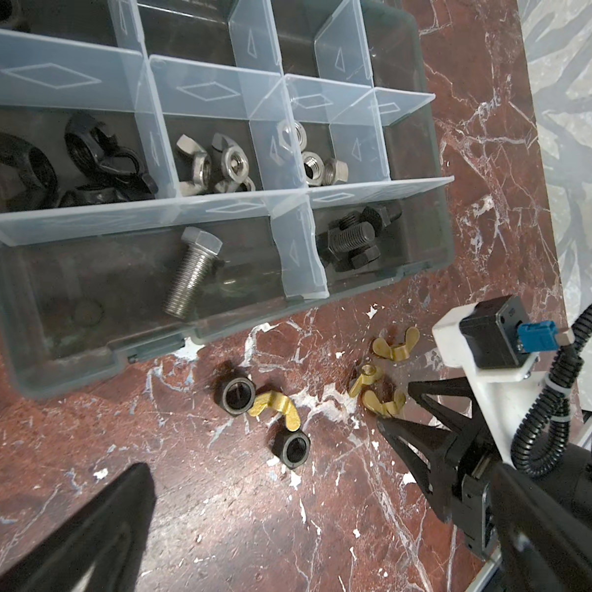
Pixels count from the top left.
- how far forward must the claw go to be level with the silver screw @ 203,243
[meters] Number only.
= 0.126
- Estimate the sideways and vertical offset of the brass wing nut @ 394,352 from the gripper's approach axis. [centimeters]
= 6.5 to the right, 9.0 down
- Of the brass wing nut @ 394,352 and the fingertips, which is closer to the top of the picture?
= the brass wing nut @ 394,352
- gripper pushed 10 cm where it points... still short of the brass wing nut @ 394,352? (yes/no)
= yes
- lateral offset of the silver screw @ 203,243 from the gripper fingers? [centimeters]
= 6.9 to the left
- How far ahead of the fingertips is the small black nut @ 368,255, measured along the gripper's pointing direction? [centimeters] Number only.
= 19.1
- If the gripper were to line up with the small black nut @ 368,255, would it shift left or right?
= right
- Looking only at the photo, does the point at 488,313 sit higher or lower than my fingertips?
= higher
